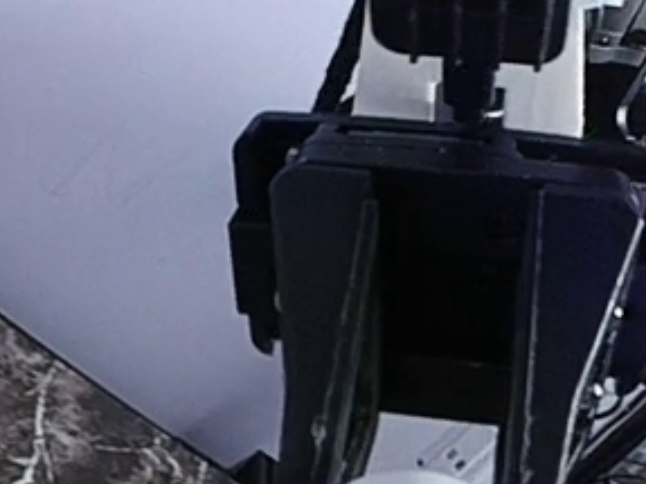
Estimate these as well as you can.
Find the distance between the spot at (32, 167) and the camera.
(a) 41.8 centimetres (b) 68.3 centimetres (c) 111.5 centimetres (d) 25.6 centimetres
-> b
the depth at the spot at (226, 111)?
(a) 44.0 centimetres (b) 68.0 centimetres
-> b
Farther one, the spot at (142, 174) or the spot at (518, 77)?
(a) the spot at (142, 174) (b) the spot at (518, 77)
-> a
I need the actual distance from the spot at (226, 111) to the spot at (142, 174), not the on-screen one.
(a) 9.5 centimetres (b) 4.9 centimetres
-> a
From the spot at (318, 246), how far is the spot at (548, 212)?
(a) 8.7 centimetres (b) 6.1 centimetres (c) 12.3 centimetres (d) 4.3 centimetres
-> d
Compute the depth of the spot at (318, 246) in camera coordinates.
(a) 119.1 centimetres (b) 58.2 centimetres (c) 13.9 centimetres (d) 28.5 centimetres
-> c
